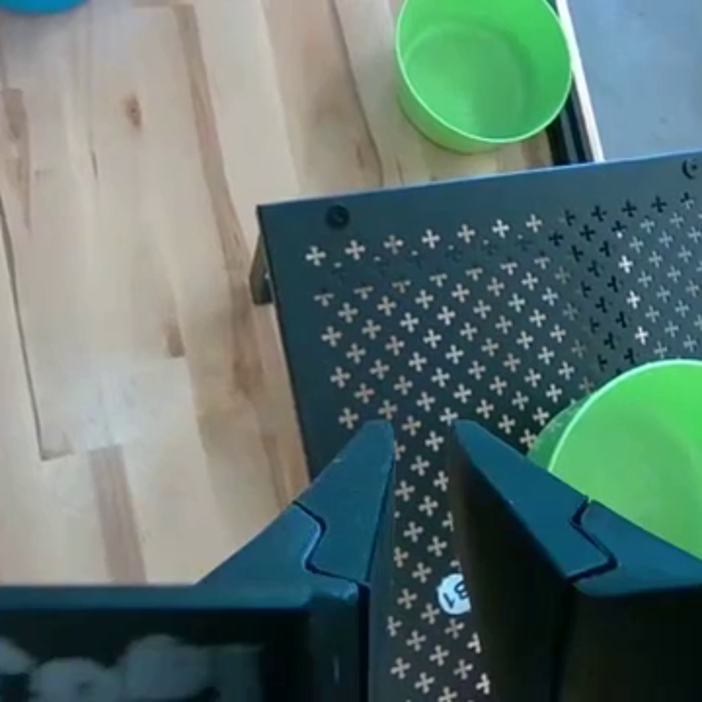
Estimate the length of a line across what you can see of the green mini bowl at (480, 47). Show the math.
Actual span ≈ 11.2 cm
Edges: (400, 76), (570, 76)
Apparent span = 570 - 400 = 170 px
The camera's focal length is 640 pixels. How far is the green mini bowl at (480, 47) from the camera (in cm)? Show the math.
Distance from the camera = focal length × actual span / apparent span = 640 × 11.2 / 170 = 42.2 cm
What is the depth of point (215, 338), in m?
0.39
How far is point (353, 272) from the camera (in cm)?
25.1
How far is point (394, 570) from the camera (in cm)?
24.3
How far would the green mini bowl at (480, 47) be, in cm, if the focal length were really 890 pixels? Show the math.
Distance from the camera = focal length × actual span / apparent span = 890 × 11.2 / 170 = 58.6 cm
